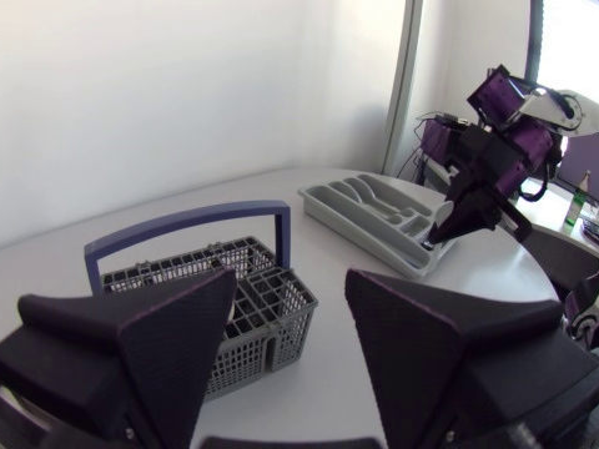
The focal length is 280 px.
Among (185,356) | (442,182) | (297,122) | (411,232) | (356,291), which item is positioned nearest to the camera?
(185,356)

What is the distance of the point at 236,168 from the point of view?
2.752 ft

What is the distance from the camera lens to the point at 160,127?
1.988ft

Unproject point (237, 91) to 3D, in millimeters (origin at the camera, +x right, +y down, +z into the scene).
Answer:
(-171, -369, 713)

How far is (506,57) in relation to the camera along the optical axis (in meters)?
1.397

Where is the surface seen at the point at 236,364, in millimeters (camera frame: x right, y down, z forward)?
(-66, 152, 273)

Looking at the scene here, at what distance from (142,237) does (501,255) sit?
0.818m

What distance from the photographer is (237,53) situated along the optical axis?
2.126 feet

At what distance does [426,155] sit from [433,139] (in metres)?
0.106

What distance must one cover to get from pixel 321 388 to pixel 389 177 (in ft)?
2.843

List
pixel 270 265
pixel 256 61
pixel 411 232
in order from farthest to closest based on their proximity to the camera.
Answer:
pixel 256 61 → pixel 411 232 → pixel 270 265

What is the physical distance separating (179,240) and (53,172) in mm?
347

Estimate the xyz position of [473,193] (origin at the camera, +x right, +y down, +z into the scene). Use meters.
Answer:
(0.194, -0.030, 0.271)

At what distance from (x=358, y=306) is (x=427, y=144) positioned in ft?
4.971

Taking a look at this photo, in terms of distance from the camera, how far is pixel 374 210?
2.517ft

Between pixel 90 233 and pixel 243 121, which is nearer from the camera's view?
pixel 90 233

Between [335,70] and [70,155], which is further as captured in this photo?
[335,70]

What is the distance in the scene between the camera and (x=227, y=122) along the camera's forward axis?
0.740 metres

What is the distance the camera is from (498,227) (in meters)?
0.781

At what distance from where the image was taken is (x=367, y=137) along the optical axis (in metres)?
1.294

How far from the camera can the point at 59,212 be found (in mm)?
491

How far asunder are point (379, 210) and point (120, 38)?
0.788 metres

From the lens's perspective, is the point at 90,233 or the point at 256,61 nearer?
the point at 90,233
